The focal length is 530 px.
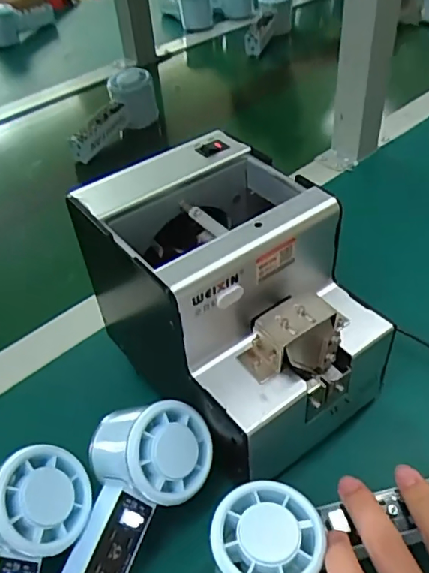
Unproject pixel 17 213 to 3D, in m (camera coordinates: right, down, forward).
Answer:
(-0.260, -0.096, 0.715)

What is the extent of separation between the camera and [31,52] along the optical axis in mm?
1063

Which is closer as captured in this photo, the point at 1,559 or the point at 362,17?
the point at 1,559

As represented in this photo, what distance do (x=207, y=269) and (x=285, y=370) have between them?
0.079 meters

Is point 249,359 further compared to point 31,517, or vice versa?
point 249,359

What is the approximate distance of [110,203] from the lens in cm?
33.3

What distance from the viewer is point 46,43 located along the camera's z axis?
1080mm

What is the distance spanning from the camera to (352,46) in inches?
25.35

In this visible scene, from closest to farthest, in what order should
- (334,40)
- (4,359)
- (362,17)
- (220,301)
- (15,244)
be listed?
1. (220,301)
2. (4,359)
3. (362,17)
4. (15,244)
5. (334,40)

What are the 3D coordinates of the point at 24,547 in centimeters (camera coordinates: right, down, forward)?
(-9.9, 13.6, 27.5)

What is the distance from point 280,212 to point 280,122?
0.893 metres

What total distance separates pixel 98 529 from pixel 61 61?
924mm

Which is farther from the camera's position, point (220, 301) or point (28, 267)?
point (28, 267)

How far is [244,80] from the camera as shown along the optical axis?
1062mm

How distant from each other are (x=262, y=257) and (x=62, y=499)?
176mm

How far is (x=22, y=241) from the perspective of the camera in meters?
0.725

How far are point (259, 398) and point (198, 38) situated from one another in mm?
856

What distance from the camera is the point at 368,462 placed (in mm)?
354

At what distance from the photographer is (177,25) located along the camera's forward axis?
1075 mm

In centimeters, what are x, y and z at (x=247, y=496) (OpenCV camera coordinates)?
(1.7, 11.1, 27.8)

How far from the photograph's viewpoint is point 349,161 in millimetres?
619

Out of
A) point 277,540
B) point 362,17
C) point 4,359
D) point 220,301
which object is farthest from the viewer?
point 362,17

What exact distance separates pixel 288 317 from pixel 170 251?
11.2 centimetres
